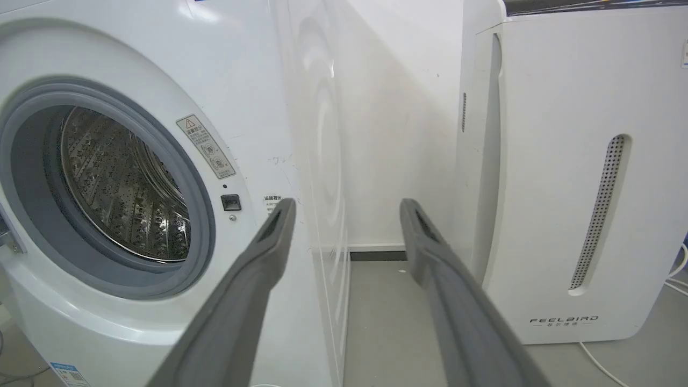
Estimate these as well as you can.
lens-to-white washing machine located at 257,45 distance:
24.9cm
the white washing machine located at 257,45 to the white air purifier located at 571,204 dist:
53.5cm
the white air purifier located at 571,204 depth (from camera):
44.2cm
